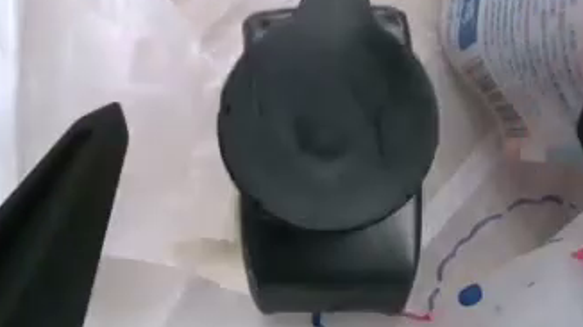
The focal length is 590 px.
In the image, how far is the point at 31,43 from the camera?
14.7 centimetres

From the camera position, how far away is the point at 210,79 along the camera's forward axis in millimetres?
182

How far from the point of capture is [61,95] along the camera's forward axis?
0.148m

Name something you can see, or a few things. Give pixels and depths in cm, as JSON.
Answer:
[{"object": "bag", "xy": [56, 43], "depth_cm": 15.1}]

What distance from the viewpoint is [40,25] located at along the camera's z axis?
150 millimetres

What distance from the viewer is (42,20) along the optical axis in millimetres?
150

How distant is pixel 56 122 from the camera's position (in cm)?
14.7

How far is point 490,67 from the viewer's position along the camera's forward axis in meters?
0.173
